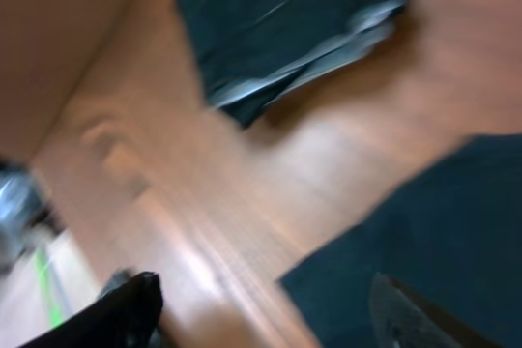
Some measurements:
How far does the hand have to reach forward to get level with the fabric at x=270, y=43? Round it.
~33 centimeters
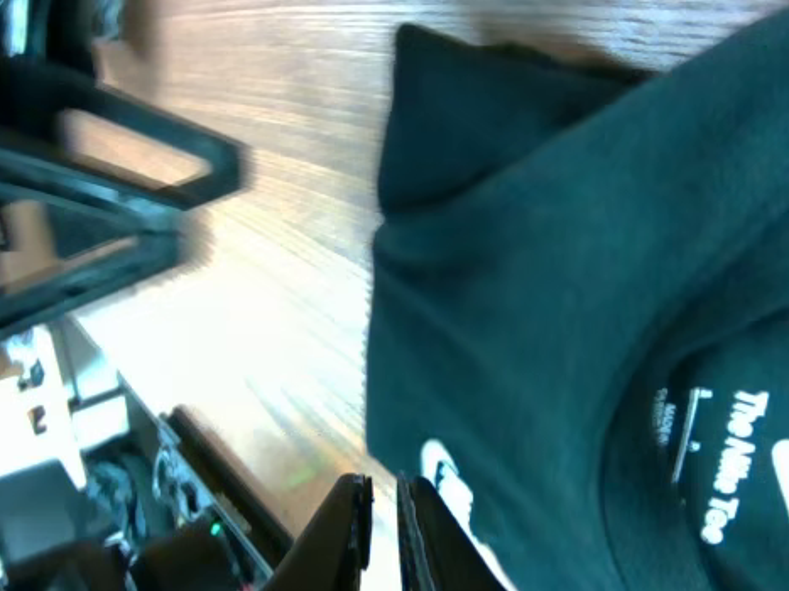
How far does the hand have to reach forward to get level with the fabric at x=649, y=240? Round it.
~4 centimeters
